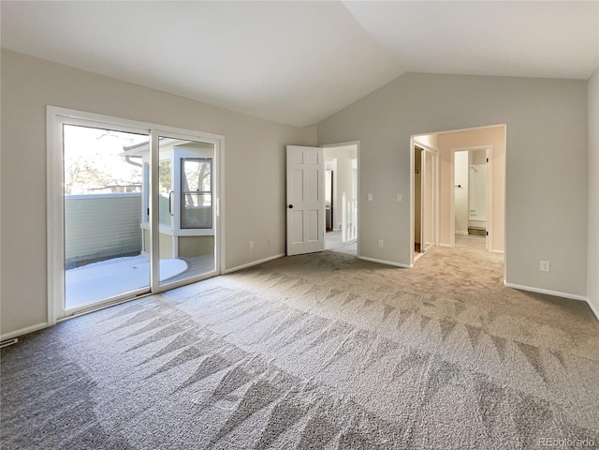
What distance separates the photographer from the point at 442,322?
265cm

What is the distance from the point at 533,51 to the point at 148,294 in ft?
15.7

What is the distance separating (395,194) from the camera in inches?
184

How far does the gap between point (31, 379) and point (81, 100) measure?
95.2 inches

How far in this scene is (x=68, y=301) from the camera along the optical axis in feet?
9.58

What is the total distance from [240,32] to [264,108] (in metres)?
1.65

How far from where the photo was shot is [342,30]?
3.10 meters

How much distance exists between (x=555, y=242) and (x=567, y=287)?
530 millimetres

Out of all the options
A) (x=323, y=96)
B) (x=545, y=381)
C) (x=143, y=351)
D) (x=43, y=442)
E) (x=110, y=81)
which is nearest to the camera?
(x=43, y=442)

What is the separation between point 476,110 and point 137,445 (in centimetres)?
474

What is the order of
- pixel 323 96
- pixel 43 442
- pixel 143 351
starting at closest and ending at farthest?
1. pixel 43 442
2. pixel 143 351
3. pixel 323 96

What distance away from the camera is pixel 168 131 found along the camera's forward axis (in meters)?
3.49

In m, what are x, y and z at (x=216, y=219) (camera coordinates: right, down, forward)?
(-1.23, -0.08, 4.21)

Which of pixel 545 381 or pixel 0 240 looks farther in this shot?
pixel 0 240

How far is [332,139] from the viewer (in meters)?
5.43

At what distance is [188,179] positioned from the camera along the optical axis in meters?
4.27

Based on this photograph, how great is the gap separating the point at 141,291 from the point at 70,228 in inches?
39.6

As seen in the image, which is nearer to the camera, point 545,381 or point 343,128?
point 545,381

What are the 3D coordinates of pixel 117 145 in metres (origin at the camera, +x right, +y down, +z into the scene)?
(-2.11, -0.92, 3.29)

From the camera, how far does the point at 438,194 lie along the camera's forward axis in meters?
6.30

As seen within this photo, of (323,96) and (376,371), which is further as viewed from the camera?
(323,96)

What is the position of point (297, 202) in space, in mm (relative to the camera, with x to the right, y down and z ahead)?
(-45, -420, 5430)

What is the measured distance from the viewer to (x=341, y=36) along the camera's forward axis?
10.5 feet
